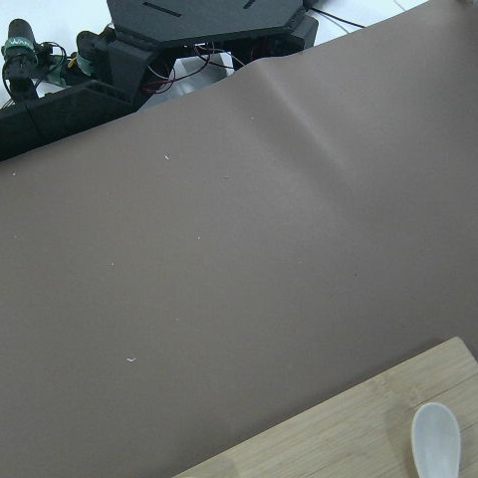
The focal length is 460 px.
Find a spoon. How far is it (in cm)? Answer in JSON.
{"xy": [435, 425], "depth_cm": 34.8}
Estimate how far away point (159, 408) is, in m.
0.382
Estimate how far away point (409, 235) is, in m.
0.463
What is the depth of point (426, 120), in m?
0.534
